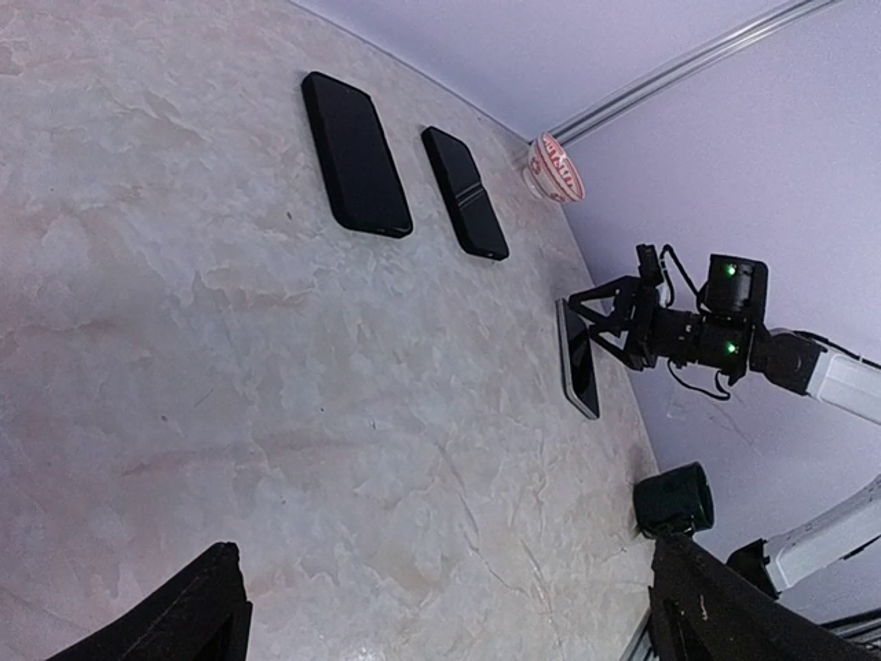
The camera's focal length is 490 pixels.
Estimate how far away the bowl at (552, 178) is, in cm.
69.9
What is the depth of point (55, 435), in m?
0.143
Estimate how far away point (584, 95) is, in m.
0.753
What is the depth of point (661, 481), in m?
0.551
